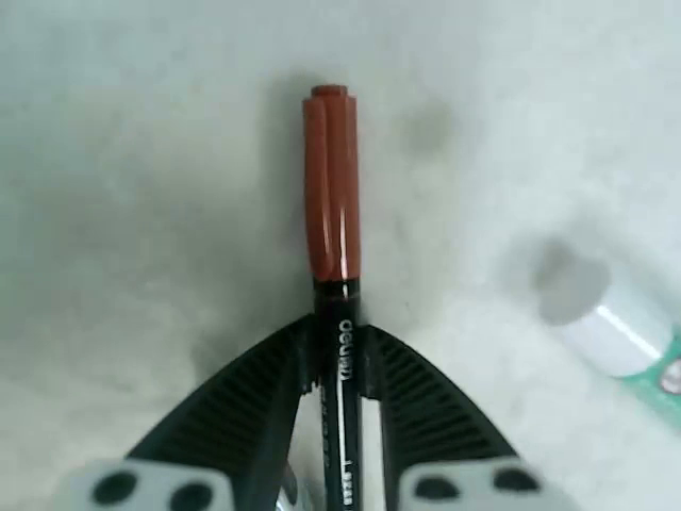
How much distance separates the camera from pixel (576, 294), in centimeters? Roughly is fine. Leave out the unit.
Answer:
12
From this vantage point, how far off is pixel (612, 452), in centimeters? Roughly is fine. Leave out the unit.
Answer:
14
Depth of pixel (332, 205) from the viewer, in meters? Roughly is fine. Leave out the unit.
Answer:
0.11
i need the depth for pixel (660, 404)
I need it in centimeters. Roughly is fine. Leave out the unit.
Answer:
12
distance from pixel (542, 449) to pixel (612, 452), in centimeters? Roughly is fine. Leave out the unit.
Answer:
2
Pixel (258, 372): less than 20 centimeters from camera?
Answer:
Yes
